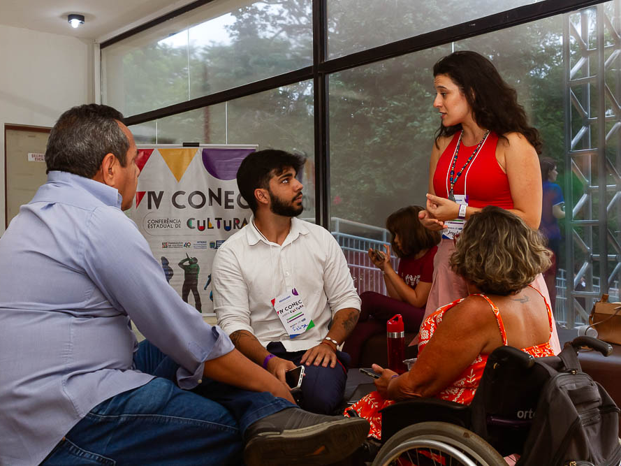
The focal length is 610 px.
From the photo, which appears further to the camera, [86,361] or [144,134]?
[144,134]

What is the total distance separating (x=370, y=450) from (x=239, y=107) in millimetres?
4166

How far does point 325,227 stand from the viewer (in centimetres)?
484

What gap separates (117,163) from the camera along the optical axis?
5.13ft

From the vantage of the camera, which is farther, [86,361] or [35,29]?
[35,29]

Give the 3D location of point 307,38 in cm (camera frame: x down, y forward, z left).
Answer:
(-157, 496, 2)

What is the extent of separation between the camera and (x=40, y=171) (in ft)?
22.1

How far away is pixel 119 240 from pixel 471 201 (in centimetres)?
144

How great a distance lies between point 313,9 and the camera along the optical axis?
16.0 ft

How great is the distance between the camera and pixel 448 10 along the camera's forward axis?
3.98 m

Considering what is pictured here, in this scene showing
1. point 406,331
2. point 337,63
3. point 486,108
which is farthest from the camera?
point 337,63

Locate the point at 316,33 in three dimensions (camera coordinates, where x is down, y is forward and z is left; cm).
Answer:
(-156, 482, -4)

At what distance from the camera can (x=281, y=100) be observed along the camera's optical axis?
511 cm

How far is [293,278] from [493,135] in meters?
1.04

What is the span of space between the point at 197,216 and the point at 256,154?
181 cm

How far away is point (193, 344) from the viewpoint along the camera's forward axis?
4.67 feet

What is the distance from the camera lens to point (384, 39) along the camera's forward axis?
441 centimetres

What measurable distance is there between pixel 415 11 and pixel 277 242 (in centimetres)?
226

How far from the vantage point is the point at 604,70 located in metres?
3.27

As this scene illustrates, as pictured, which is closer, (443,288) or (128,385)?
(128,385)

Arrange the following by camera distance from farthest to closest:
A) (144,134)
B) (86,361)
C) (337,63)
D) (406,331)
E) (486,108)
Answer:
(144,134), (337,63), (406,331), (486,108), (86,361)

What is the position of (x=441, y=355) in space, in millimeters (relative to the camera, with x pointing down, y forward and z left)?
(321, 1604, -340)

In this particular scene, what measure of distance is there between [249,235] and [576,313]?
1859 mm
